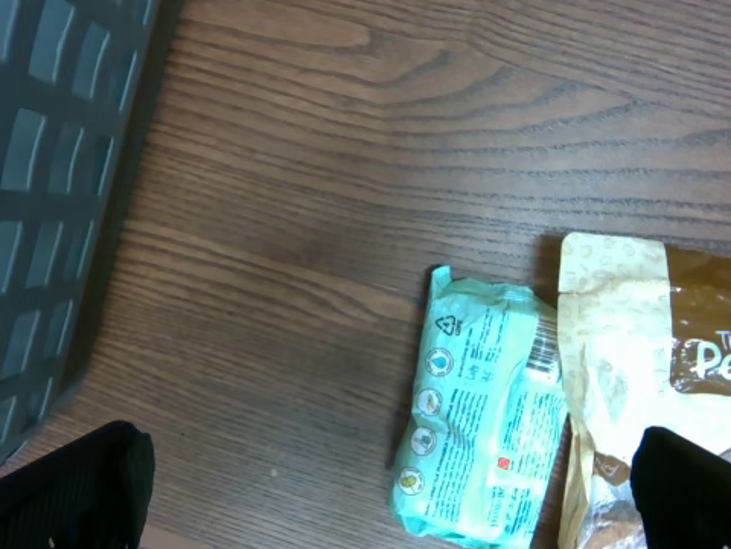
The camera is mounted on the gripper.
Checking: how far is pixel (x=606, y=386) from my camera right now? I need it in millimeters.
215

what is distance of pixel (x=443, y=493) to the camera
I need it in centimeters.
22.3

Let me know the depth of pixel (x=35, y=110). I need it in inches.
6.3

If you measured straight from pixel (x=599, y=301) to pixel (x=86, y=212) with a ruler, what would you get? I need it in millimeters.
217

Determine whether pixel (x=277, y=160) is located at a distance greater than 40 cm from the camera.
no

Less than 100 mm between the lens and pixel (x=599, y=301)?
no

